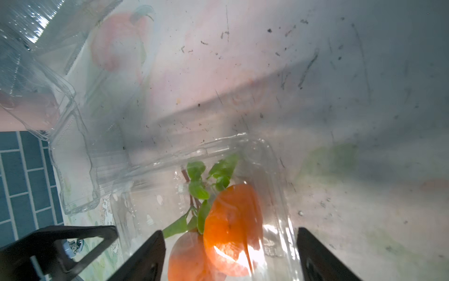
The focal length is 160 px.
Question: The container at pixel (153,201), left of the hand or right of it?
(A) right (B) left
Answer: B

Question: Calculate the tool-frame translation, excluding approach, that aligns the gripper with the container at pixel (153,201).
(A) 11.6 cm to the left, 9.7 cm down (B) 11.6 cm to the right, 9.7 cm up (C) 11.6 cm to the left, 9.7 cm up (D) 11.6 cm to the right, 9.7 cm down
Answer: A

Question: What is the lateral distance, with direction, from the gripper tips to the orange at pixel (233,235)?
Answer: 0.4 cm to the right

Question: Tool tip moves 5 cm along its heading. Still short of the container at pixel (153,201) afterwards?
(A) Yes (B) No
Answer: A

